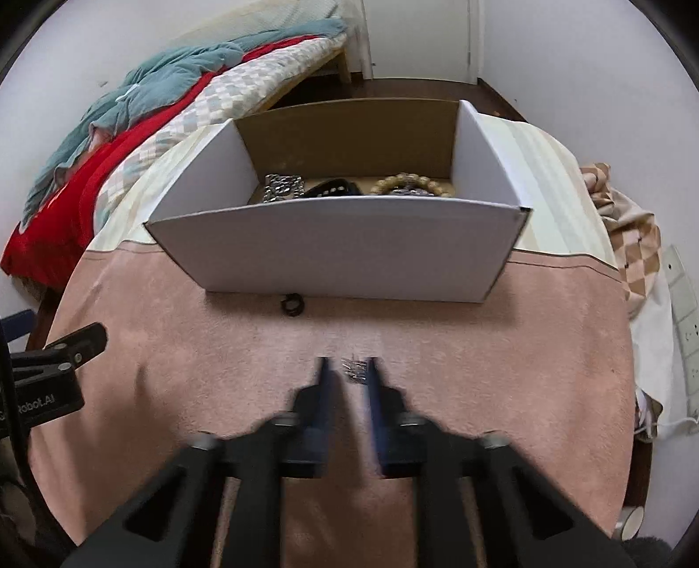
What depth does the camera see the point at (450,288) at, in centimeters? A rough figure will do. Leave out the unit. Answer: 13
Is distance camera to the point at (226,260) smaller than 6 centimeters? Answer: no
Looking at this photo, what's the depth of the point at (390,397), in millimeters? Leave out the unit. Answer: 94
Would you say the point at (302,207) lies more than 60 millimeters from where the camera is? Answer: yes
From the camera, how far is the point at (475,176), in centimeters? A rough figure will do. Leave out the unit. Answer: 14
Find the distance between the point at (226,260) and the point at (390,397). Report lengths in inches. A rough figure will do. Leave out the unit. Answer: 4
